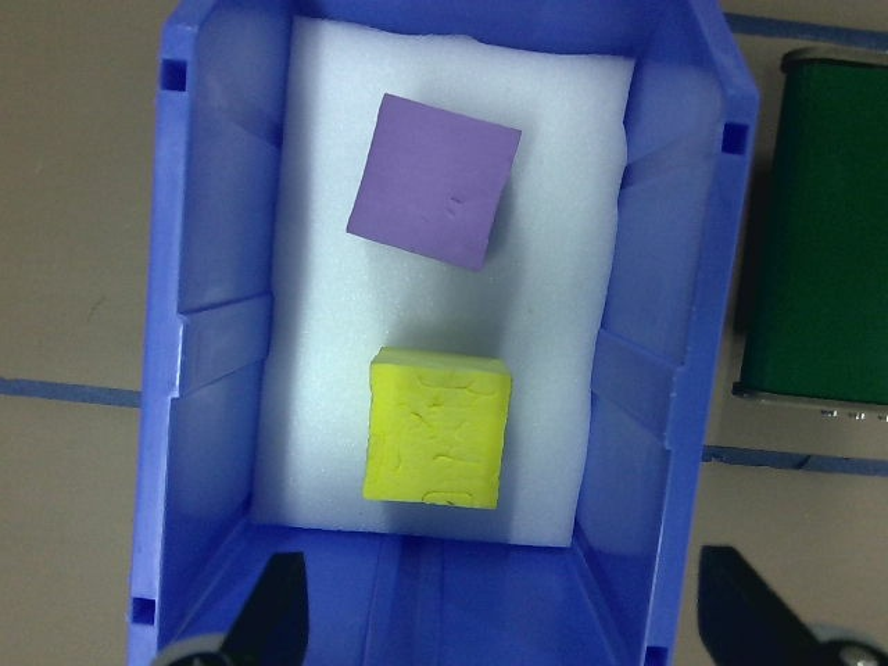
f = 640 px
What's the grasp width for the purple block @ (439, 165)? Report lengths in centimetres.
5.6 centimetres

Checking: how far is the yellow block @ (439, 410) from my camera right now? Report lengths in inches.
10.8 inches

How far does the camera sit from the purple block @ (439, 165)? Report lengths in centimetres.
26.2 centimetres

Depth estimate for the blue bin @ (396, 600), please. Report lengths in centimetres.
29.1 centimetres

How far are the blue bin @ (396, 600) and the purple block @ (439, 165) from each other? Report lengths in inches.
7.6 inches

